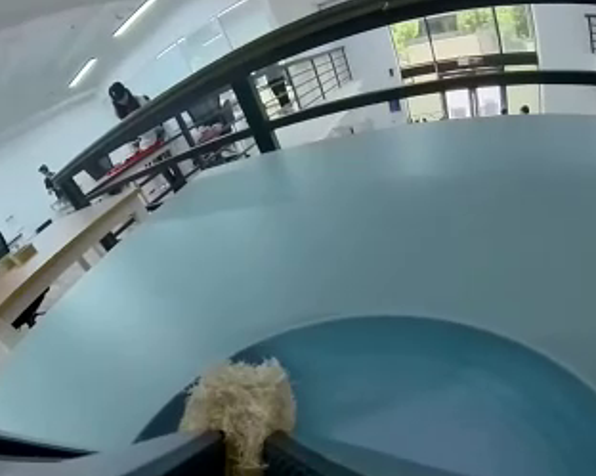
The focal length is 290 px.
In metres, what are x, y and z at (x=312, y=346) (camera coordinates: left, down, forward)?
(-0.009, 0.061, 0.156)

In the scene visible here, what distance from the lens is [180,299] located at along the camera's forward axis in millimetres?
286

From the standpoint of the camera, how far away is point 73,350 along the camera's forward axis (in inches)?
10.27

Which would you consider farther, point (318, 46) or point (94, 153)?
point (94, 153)

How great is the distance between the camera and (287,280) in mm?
261

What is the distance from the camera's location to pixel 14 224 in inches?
149.99

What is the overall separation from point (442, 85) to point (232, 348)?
0.76 meters

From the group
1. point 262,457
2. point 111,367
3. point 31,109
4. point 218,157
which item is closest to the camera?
point 262,457

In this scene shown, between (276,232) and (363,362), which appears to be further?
(276,232)

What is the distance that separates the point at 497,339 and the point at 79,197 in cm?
201.0

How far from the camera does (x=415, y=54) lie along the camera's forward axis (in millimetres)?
5721

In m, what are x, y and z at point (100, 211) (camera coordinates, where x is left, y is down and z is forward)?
(0.807, -0.137, 1.022)

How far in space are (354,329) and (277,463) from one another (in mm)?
88

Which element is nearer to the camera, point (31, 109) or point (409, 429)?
point (409, 429)

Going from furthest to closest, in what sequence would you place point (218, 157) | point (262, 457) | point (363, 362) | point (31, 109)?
point (31, 109) > point (218, 157) > point (363, 362) > point (262, 457)

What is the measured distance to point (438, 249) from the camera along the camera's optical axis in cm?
23.6

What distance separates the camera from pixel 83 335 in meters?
0.28

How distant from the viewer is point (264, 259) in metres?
0.30

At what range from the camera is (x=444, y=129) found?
18.82 inches

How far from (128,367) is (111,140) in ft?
4.17

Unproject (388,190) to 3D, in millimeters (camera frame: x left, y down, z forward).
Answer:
(-108, -58, 347)

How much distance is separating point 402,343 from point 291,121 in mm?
828

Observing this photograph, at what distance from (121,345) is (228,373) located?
0.22 meters
